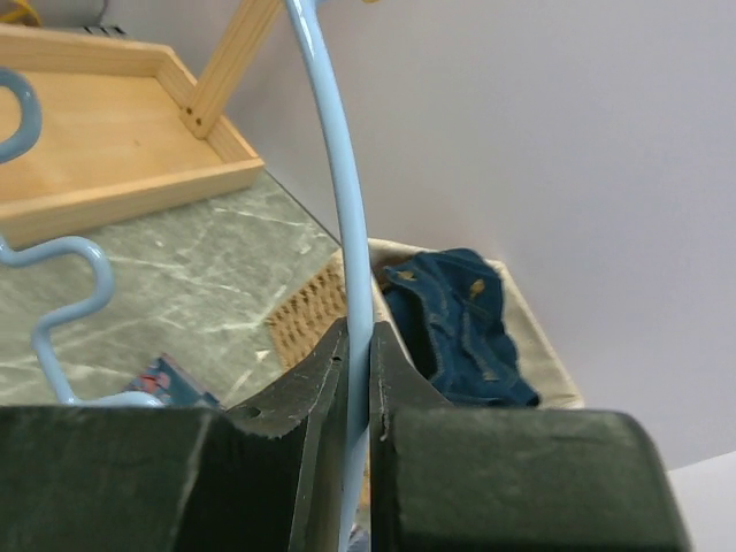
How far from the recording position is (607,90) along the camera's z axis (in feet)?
1.86

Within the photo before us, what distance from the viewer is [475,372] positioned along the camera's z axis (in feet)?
1.58

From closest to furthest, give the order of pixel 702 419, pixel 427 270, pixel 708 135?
pixel 427 270
pixel 708 135
pixel 702 419

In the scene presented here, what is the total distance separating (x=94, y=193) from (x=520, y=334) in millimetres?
590

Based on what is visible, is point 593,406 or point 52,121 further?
point 593,406

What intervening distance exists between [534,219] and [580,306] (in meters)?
0.16

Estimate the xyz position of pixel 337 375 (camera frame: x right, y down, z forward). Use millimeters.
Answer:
(-9, 23, 104)

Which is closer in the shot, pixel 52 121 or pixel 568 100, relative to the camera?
pixel 52 121

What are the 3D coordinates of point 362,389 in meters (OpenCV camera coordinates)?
(-0.004, 0.031, 0.121)

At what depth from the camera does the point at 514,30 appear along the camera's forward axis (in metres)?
0.57

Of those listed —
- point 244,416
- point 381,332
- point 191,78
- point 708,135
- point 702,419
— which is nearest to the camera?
point 244,416

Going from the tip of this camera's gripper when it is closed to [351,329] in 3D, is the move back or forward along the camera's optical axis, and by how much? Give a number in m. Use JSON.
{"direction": "back", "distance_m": 0.022}

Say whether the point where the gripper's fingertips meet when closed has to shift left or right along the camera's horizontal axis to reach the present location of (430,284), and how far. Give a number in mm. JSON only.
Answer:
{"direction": "right", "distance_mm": 62}

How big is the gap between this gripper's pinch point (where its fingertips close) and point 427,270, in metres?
0.36

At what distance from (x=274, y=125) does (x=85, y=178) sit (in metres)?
0.32

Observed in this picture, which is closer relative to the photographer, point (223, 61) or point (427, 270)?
point (427, 270)

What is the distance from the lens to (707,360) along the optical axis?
68.3 centimetres

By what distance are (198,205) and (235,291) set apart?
0.452 feet

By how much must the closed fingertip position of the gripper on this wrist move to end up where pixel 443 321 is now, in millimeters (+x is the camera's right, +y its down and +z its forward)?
(71, 29, 301)

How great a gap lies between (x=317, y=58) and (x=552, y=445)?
0.12 metres

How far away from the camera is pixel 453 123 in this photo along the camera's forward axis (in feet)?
2.13

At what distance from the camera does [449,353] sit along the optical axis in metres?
0.45

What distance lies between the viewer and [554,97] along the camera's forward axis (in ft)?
1.95

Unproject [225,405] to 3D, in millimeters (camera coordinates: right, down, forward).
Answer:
(-26, 23, 78)

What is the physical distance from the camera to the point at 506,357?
616 millimetres

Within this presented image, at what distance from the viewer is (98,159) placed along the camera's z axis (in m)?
0.53

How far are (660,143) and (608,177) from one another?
0.07 metres
